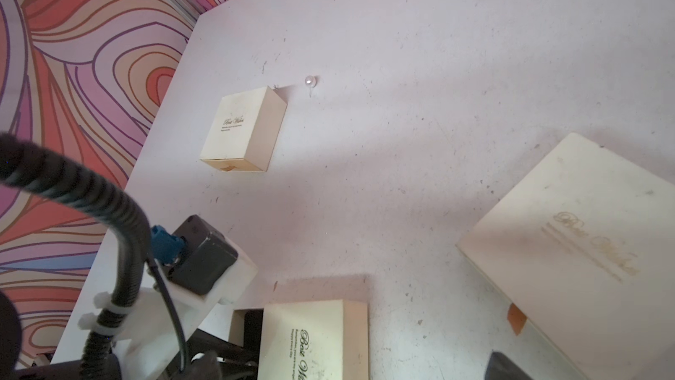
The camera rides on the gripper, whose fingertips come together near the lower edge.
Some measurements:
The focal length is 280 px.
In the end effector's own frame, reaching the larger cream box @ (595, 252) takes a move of 123mm right, 5mm up and 57mm forward.
